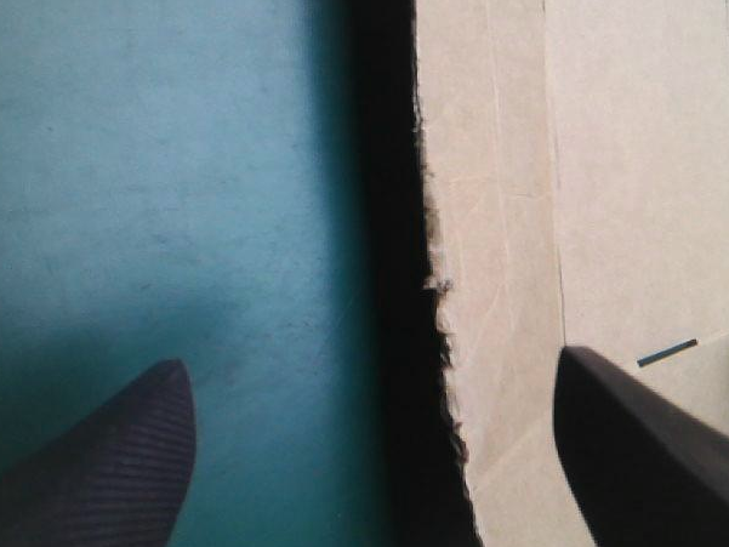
**The point at (319,439) is less than 100 mm from camera, true? (yes/no)**
no

**Please tell me the depth of the point at (62,457) as seen from the camera. (in millimeters)**
Approximately 83 mm.

**depth from camera for the point at (272,265)
(in millimeters)**
Maybe 183 mm.

**Depth estimate for the point at (330,210), please. (in millimeters)**
Depth: 194 mm.

**Say whether the point at (40,10) is located less than 100 mm from the camera that shot this. (yes/no)**
no

**Depth of the point at (665,466) from the viewer, in millimeters?**
About 82 mm from the camera.

**depth of the point at (698,385)
(in millimeters)**
341 mm or so.

